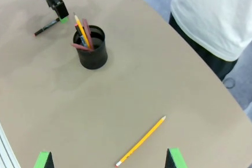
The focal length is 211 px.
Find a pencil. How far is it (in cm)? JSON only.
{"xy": [141, 140], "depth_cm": 51.3}
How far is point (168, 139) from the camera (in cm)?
51.5
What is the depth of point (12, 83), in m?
0.60
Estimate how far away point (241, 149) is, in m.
0.48
